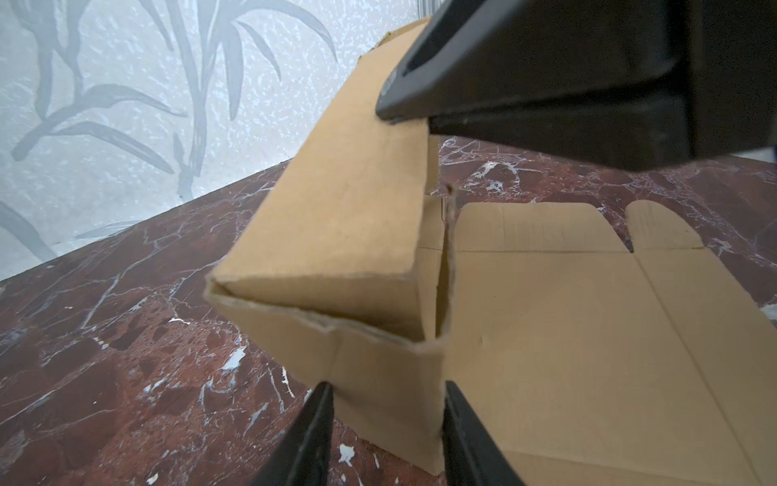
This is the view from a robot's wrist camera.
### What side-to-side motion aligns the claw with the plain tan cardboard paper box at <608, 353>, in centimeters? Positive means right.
15.1

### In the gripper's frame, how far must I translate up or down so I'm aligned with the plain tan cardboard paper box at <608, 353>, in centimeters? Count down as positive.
5.8

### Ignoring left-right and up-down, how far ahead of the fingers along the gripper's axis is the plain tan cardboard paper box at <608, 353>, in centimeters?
7.0

